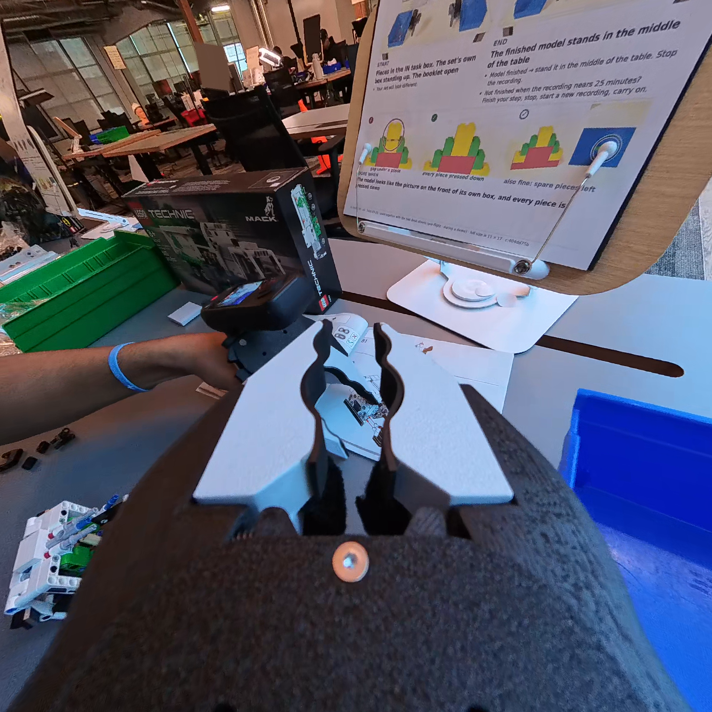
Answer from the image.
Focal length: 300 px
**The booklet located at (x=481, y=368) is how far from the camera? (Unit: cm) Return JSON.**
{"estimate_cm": 34.6}

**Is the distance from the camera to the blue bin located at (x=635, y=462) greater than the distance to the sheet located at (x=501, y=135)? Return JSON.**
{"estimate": false}

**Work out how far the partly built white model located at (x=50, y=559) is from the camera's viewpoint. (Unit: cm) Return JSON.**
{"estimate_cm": 23.1}

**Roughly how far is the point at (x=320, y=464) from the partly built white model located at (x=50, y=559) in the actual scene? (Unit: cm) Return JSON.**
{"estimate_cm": 30.3}

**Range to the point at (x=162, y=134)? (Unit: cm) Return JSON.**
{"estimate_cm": 334.3}

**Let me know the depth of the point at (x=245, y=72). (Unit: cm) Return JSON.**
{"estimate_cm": 458.3}

